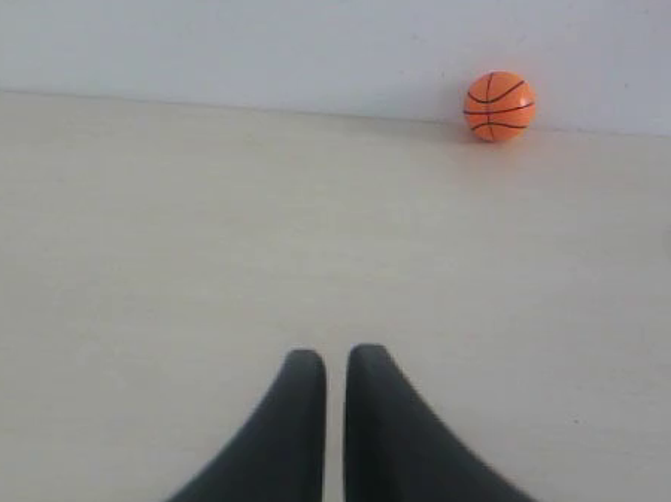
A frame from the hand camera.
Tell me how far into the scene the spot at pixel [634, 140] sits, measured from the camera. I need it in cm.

69.3 cm

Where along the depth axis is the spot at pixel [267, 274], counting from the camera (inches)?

18.6 in

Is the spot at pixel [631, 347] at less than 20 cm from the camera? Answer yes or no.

no

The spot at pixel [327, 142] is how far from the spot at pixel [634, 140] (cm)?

29.2 cm

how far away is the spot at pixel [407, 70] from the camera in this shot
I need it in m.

0.669 m

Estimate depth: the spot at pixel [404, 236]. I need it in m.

0.522 m

